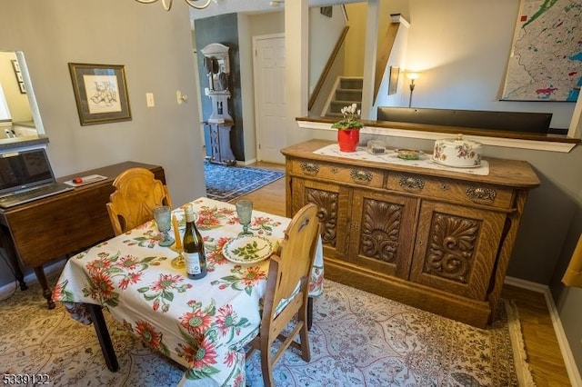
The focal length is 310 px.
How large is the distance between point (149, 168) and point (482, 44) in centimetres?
499

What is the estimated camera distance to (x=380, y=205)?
1.91 meters

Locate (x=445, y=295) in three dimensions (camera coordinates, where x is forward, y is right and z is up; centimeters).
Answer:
(186, 94, -62)

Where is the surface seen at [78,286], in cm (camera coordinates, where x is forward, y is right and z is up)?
(126, -87, -38)

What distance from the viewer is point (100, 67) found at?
7.76 feet

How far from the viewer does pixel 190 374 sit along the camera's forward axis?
897mm

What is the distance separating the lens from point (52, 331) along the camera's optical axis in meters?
1.80

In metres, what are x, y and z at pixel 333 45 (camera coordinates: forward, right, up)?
(5.38, 0.74, 2.59)

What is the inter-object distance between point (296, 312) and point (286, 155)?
1.09 m

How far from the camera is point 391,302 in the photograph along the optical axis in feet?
6.62

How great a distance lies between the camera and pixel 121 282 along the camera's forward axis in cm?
111

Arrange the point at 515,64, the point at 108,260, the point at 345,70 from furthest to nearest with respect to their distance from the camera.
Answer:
the point at 345,70, the point at 515,64, the point at 108,260

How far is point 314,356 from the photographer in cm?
163

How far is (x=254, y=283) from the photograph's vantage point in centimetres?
108

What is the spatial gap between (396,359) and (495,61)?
15.8 ft

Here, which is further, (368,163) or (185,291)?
(368,163)

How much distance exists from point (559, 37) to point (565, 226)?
362 centimetres

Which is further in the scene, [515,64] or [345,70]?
[345,70]

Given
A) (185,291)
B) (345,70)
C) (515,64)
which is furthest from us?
(345,70)

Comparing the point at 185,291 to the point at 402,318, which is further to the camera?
the point at 402,318

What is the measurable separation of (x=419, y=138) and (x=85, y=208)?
7.53 feet

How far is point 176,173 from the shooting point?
315cm

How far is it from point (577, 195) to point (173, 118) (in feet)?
10.3
